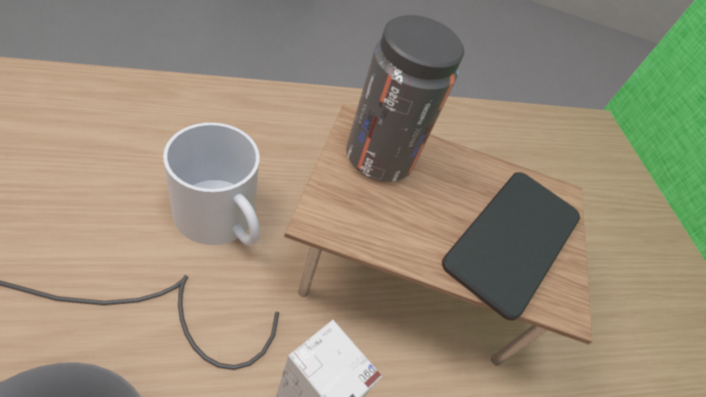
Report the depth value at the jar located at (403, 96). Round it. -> 14 in
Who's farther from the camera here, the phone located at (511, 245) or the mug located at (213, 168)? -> the mug
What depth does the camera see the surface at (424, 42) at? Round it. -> 14 in
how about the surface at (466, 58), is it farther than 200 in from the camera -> no
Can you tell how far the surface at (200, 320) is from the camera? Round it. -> 18 in
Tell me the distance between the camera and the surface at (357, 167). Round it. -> 17 in
